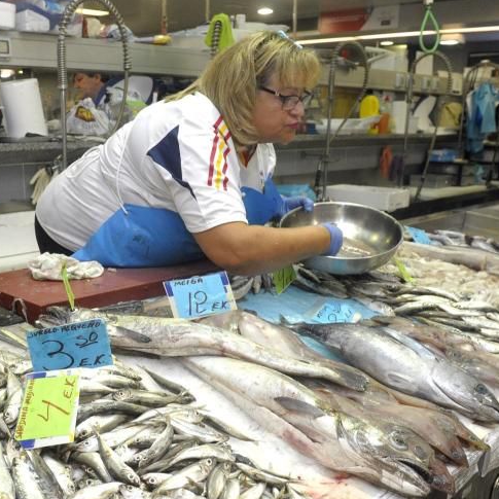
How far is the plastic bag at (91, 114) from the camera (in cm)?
462.9
